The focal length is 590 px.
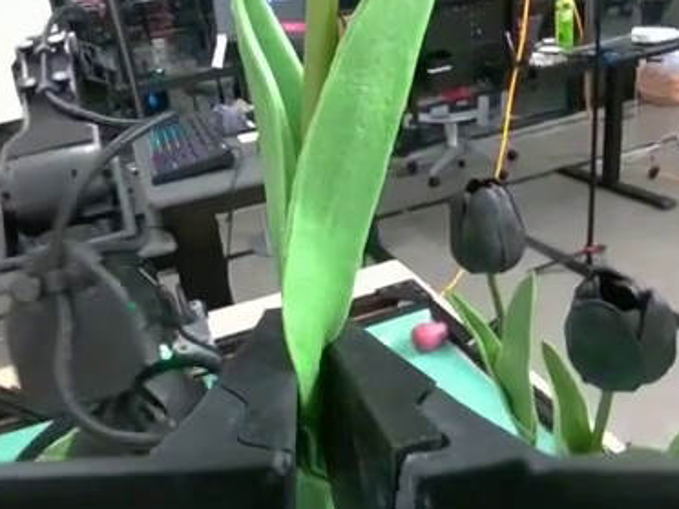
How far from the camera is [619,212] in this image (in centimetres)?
296.0

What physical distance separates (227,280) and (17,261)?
789mm

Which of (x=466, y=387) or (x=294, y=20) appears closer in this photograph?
(x=466, y=387)

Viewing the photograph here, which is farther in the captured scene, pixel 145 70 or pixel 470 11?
pixel 145 70

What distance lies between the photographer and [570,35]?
114.91 inches

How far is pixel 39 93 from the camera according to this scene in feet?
1.204

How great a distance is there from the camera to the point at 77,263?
0.870ft

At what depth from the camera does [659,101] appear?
13.826ft

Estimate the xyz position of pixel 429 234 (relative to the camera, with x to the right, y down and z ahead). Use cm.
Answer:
(43.5, -10.2, 303.1)

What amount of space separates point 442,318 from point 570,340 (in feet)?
1.868

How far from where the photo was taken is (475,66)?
232.9 centimetres

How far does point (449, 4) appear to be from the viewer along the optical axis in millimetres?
2204

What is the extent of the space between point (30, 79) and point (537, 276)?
238.3 cm

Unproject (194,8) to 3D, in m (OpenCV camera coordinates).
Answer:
(-0.843, -1.431, 3.309)

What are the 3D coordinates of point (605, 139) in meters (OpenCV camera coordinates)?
(1.352, -0.597, 3.227)

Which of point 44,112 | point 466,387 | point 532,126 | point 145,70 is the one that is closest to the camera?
point 44,112

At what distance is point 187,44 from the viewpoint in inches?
132.21

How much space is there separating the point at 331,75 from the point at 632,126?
14.183 feet

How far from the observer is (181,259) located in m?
1.036

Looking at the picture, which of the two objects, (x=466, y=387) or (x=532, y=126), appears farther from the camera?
(x=532, y=126)

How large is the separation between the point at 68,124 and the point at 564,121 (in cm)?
411.3

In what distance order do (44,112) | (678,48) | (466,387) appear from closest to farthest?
(44,112), (466,387), (678,48)

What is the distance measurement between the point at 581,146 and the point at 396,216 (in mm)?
1342
